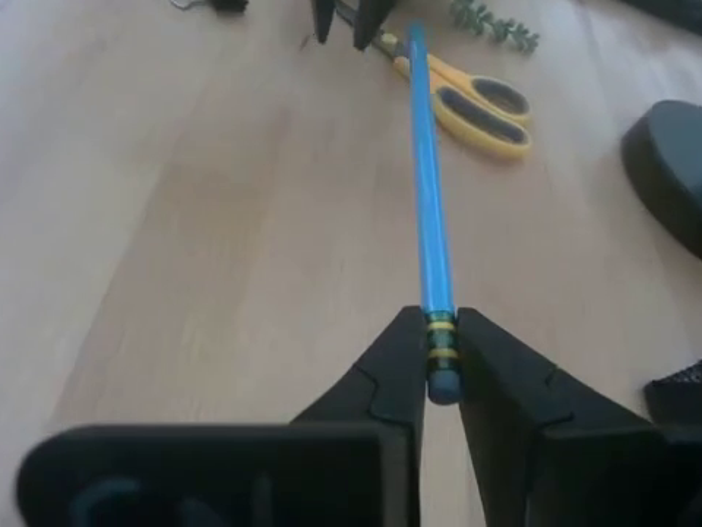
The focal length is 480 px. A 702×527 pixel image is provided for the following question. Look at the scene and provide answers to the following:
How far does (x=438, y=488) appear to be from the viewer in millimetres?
169

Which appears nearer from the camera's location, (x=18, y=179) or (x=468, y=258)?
(x=18, y=179)

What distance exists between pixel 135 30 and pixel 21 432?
0.206 m

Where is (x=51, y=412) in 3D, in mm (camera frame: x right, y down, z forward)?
(-91, 45, 152)

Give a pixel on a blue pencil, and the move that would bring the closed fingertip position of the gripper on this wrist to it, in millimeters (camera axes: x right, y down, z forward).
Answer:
(424, 191), offset (-1, -37, 15)

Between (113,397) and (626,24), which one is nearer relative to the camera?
(113,397)

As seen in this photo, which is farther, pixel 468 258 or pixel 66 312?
pixel 468 258

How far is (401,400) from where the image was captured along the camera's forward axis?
0.065m

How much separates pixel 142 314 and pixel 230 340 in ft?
0.104

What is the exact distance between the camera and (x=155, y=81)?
0.790ft

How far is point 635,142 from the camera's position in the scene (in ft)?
1.046

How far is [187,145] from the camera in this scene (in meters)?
0.224

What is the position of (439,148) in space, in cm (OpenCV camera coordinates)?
(5.2, -6.8, 27.5)

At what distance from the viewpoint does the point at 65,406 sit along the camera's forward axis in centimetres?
15.3

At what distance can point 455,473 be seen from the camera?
173 mm

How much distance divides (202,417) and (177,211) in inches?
3.41

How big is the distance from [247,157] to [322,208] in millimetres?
44

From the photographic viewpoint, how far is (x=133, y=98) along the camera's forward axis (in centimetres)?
23.0
